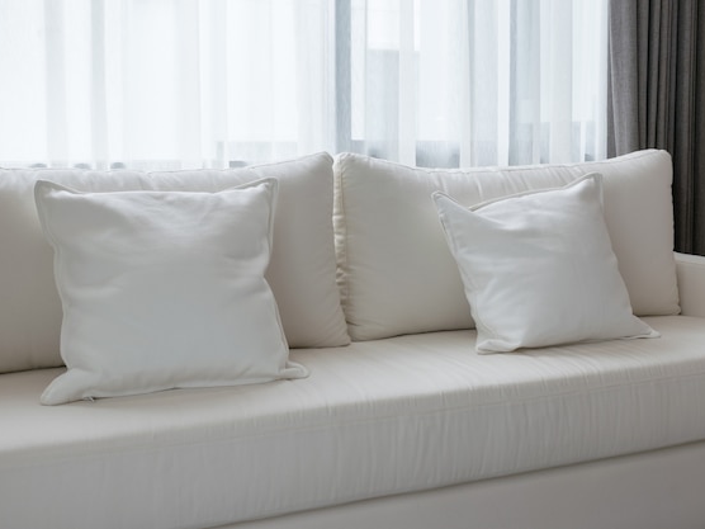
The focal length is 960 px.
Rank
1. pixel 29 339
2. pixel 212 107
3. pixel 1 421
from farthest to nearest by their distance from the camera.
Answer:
pixel 212 107
pixel 29 339
pixel 1 421

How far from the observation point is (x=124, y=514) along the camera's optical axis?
166 cm

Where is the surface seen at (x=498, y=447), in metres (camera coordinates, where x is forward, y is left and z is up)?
(1.95, -0.30, -0.37)

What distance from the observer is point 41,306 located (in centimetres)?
209

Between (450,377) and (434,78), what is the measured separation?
4.74ft

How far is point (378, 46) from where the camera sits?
121 inches

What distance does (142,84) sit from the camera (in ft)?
8.92

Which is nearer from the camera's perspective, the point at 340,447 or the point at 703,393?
the point at 340,447

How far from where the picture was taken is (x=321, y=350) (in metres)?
2.31

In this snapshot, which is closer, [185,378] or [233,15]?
[185,378]

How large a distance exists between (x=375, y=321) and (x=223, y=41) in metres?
0.98

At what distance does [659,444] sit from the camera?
6.99 feet

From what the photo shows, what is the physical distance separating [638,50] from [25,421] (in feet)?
8.57

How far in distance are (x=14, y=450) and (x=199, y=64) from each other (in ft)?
4.85

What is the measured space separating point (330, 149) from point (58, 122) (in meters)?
0.83

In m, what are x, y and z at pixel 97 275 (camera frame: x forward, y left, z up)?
(1.94, 0.52, -0.02)

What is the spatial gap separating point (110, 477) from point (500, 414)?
785 mm

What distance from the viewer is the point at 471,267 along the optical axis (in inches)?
92.6

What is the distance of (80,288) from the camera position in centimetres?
194

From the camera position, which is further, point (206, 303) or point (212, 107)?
point (212, 107)

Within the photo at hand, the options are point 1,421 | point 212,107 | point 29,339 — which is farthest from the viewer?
point 212,107

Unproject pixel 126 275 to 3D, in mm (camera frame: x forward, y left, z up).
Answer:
(1931, 456, -23)

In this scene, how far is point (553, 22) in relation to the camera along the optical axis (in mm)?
3362
